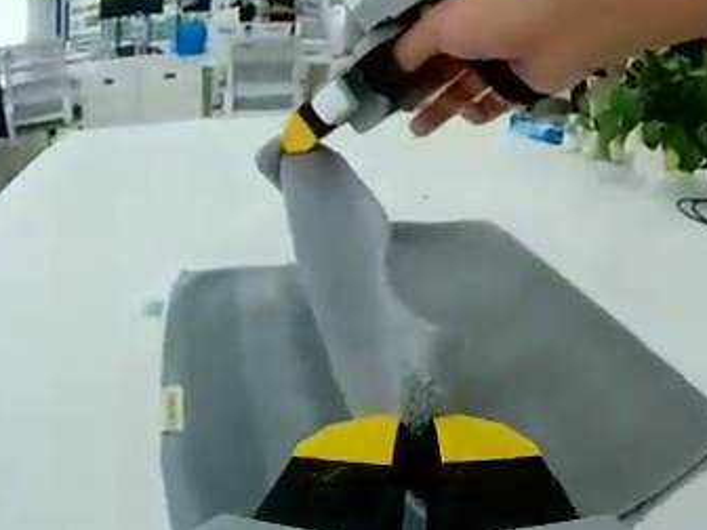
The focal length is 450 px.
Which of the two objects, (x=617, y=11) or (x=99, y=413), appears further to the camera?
(x=99, y=413)

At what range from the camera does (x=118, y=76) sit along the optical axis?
2.254 metres

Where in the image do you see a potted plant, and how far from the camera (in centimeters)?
[684, 99], 59.8 centimeters

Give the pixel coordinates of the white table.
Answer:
[7, 331]

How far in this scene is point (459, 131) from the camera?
1.001 m

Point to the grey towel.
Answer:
(596, 373)

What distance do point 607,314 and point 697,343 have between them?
9.9 cm

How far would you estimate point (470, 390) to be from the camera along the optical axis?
0.301 meters

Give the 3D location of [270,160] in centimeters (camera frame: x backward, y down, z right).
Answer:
(-32.6, -7.6, -6.4)

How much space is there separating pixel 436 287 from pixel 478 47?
260 mm

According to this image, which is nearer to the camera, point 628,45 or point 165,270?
point 628,45

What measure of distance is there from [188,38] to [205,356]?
3389 millimetres

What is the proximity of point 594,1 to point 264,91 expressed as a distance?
2679mm

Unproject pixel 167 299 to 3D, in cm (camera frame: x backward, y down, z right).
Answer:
(-38.3, 3.5, -17.1)

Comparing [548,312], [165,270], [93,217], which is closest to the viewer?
[548,312]

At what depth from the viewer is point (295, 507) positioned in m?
0.075

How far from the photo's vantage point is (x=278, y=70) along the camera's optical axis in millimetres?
2554

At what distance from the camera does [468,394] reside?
11.66 inches

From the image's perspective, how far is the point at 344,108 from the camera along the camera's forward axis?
25.2 cm

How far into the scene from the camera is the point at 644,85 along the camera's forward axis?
666 mm
